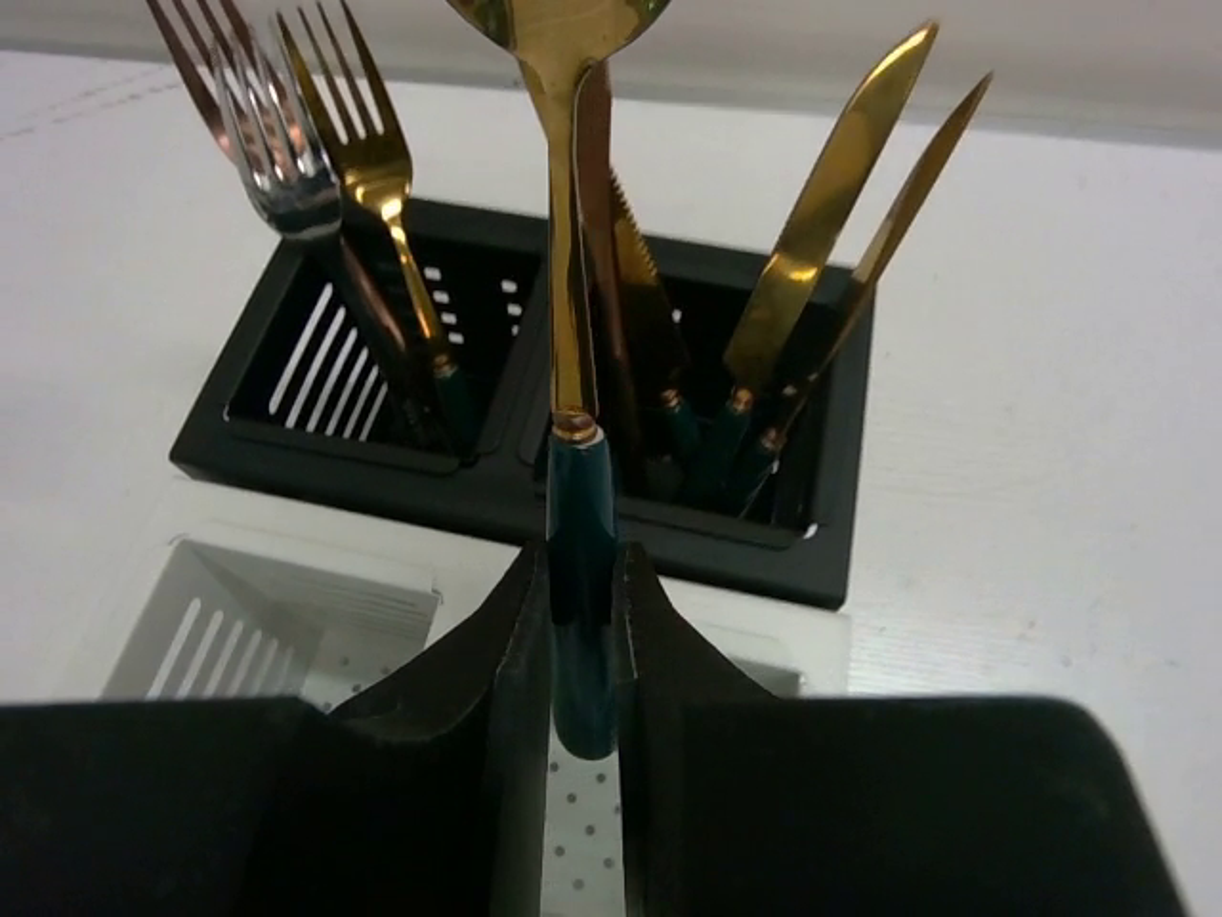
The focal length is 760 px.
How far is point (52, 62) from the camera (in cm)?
47.5
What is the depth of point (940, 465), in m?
0.343
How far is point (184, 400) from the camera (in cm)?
36.6
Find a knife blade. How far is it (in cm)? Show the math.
Location: (833, 186)
Opposite edges: (776, 246), (823, 269)
Apparent size = sqrt((823 - 776)^2 + (269 - 246)^2) = 52 px
Actual size ≈ 1.5 cm
Distance from the camera = focal length * actual size / apparent size = 760 * 1.5 / 52 = 21.9 cm
